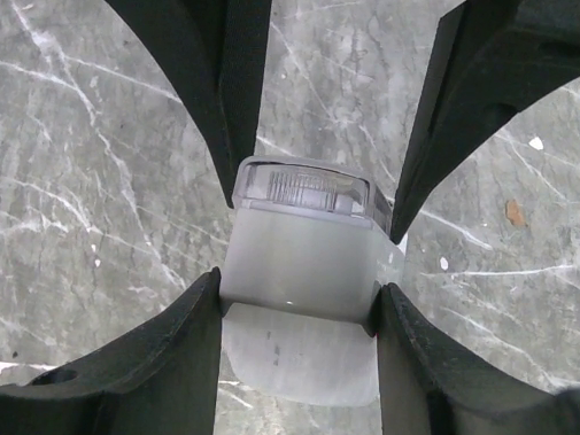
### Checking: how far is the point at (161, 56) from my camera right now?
Looks like 4.7 inches.

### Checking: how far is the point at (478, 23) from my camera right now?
Looks like 3.7 inches.

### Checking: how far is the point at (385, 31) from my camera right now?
Looks like 14.1 inches.

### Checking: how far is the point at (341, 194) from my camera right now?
Looks like 5.1 inches.

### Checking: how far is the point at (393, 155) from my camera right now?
Looks like 13.2 inches.

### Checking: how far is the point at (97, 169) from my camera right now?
Looks like 13.8 inches.

